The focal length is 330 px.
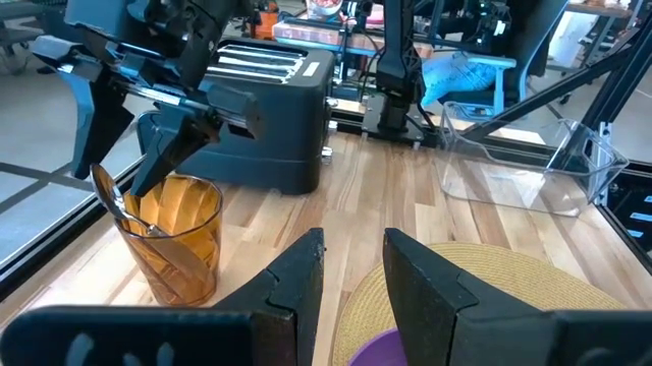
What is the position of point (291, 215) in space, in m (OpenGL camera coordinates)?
(-0.052, -0.042, -0.477)

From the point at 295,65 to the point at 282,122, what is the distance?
5.12 inches

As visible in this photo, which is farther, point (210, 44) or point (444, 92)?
point (444, 92)

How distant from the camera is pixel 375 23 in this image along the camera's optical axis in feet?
5.804

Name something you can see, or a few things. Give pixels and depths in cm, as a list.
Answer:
- amber cup [175,236]: 26.9 cm

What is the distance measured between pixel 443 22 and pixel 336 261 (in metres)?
1.781

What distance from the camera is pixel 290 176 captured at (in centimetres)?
48.8

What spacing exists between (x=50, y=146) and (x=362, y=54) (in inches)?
78.96

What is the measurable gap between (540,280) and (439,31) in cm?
172.3

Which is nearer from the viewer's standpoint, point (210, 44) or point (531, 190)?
point (210, 44)

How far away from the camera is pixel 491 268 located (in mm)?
426

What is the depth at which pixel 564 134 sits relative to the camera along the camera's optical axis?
0.627 metres

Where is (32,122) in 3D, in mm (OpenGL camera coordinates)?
(-2063, 445, -2276)

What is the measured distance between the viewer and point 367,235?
0.458 metres

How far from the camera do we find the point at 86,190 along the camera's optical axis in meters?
1.746

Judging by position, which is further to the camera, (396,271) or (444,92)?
(444,92)

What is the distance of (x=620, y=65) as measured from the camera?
544mm

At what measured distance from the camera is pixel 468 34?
175.1 cm
